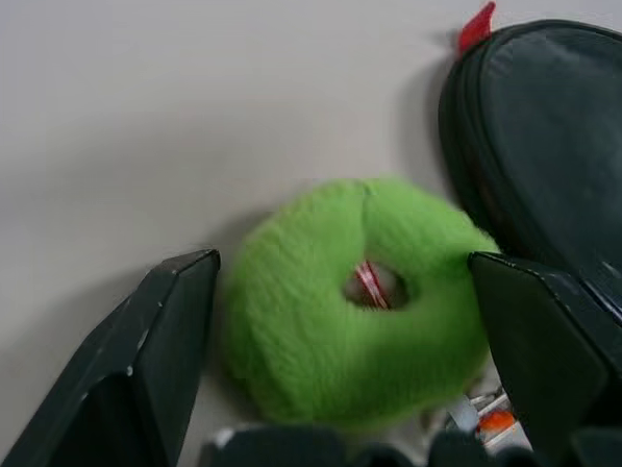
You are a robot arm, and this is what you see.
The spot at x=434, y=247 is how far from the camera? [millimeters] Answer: 104 millimeters
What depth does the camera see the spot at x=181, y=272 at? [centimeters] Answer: 8.1 centimeters
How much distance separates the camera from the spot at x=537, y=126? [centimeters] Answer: 15.0 centimeters
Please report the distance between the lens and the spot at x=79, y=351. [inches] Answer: 2.5 inches
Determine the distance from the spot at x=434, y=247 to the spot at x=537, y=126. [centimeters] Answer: 8.1 centimeters
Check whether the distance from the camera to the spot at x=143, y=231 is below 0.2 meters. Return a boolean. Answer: true
